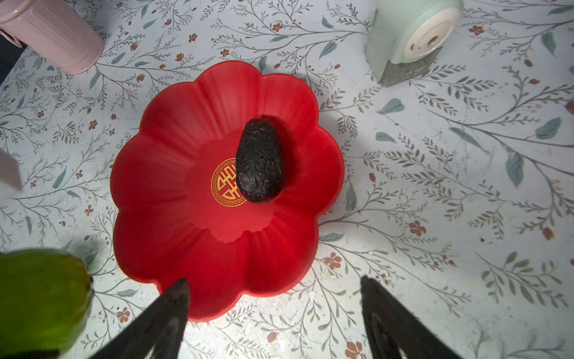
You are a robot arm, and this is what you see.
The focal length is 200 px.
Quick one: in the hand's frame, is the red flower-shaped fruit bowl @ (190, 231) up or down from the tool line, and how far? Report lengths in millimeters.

down 78 mm

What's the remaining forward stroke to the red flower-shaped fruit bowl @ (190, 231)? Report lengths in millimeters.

approx. 128 mm

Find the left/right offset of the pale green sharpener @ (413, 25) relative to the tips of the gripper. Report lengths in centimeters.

right 12.5 cm

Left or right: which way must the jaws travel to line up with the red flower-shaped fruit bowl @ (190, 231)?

left

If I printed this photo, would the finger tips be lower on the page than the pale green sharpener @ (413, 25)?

yes

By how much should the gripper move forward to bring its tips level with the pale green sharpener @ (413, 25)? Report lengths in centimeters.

approx. 15.3 cm

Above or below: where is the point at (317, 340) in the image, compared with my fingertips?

below

